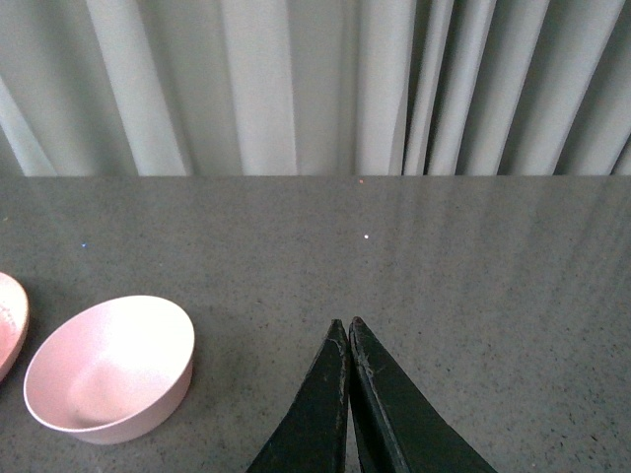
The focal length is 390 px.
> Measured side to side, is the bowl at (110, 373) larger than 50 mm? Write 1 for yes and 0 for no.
1
